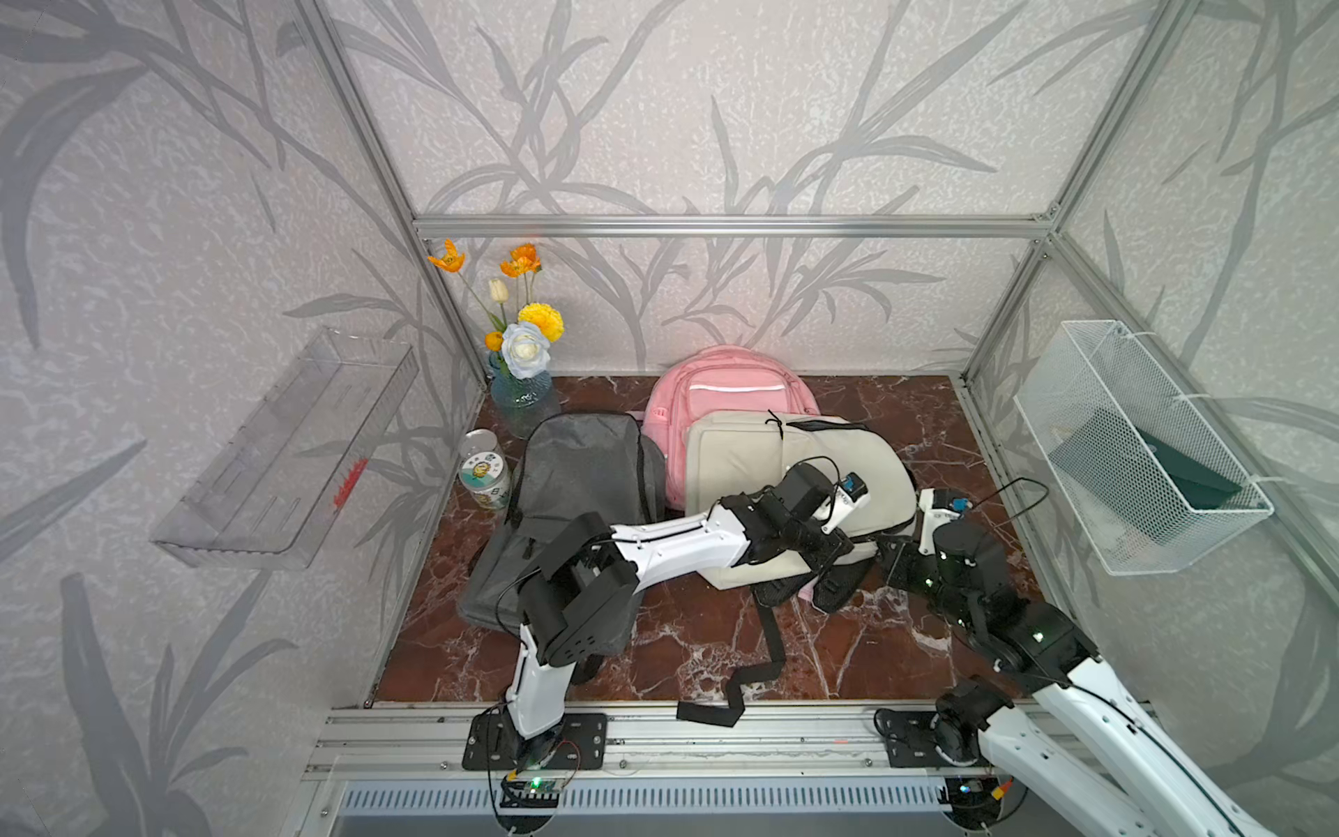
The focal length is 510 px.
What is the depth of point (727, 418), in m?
1.03
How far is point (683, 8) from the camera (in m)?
0.73
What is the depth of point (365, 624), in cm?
85.9
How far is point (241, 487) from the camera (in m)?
0.63
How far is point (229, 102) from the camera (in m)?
0.62
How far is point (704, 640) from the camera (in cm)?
84.9
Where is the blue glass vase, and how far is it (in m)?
(510, 390), 1.035 m
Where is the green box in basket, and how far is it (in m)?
(1151, 480), 0.634 m
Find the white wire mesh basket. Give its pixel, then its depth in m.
(1117, 441), 0.679 m
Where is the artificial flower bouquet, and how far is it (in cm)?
(523, 336), 82.0 cm
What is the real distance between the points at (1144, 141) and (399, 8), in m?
1.12
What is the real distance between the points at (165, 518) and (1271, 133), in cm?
133.3
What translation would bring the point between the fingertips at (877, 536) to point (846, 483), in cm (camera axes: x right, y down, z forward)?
-5.6, -8.4, -3.3
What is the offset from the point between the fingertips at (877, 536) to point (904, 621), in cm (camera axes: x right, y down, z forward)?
7.7, 16.4, 9.7
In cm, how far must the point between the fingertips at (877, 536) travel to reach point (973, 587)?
21.6
